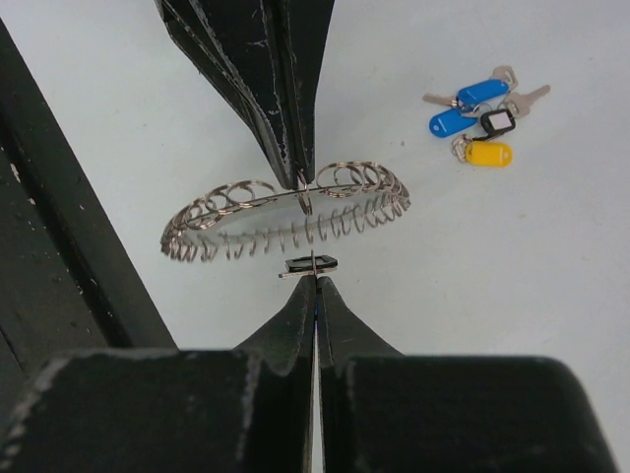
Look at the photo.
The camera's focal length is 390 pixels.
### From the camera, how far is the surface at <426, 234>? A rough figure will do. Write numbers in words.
thirty-four centimetres

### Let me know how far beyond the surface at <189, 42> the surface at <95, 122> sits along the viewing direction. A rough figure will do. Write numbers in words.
fifteen centimetres

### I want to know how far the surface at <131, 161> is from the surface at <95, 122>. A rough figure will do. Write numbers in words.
four centimetres

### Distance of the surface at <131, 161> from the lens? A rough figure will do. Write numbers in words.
thirty centimetres

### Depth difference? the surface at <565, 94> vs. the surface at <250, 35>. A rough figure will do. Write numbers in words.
twenty-six centimetres

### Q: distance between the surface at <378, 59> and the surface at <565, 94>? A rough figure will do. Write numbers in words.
nineteen centimetres

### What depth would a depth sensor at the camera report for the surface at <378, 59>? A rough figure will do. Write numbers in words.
thirty-four centimetres

